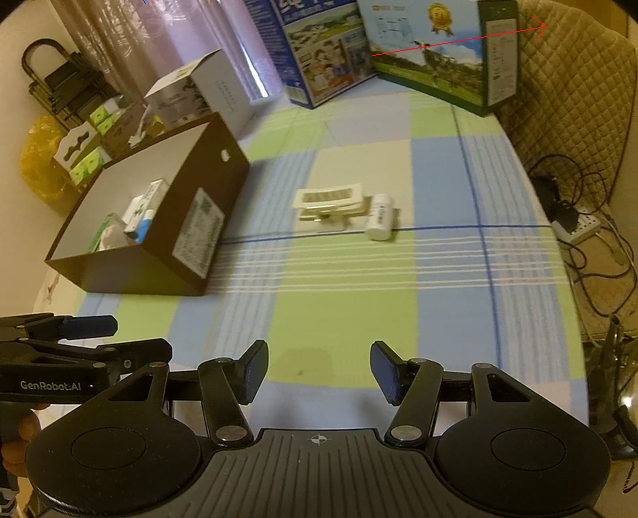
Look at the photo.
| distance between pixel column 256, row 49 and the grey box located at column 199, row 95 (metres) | 1.116 |
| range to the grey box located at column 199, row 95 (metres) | 0.441 |
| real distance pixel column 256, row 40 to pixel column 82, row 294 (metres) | 1.414 |
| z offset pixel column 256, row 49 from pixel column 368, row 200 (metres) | 0.820 |
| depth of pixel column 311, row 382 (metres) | 0.263 |
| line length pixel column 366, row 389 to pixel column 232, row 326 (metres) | 0.164 |
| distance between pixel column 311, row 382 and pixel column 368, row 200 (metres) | 0.225 |
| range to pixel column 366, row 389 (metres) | 0.246 |
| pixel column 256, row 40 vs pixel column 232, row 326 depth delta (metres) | 0.818 |
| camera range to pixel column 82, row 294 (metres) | 0.468 |
